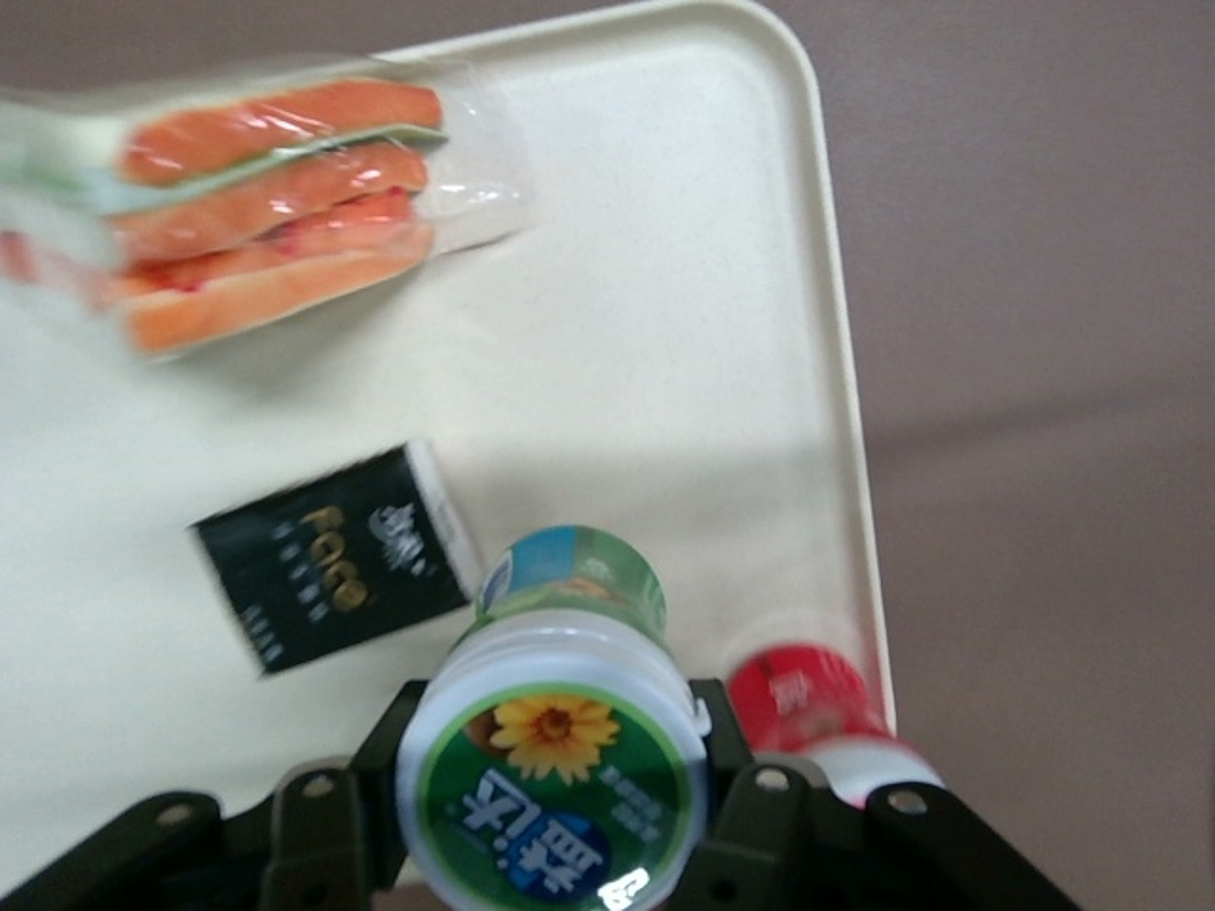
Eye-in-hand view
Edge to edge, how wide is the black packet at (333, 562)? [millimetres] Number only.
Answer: 75
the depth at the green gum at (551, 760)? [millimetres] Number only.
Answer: 121
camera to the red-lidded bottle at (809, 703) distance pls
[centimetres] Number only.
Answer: 21.9
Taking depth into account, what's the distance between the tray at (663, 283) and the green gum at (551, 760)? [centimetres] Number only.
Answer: 15.3
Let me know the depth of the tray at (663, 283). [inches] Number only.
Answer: 9.1
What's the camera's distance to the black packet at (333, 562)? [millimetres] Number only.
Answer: 228
